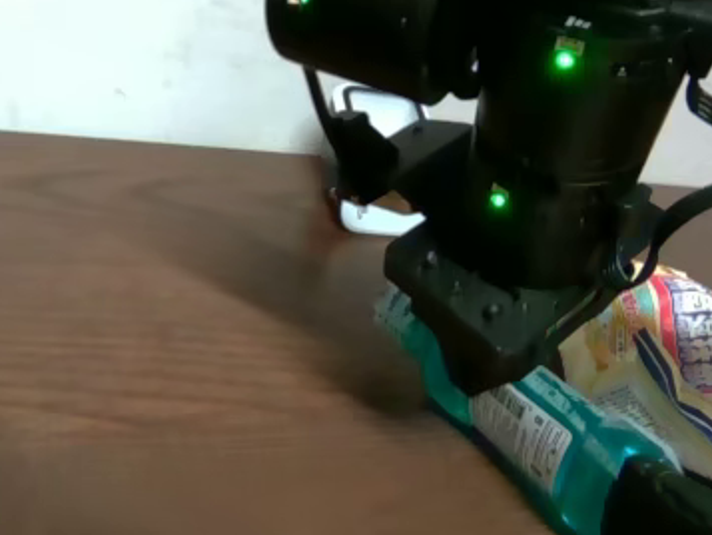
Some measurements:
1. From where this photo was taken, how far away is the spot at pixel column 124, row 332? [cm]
Roughly 36.6 centimetres from the viewpoint.
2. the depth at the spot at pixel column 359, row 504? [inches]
The depth is 12.1 inches.
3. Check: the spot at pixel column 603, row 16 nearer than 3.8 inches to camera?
no
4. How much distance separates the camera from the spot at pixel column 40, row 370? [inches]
Maybe 12.8 inches.
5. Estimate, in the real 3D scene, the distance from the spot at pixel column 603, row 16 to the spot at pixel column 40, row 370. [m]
Estimated: 0.299 metres.
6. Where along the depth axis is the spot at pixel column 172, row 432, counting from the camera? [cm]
About 31.3 centimetres from the camera.
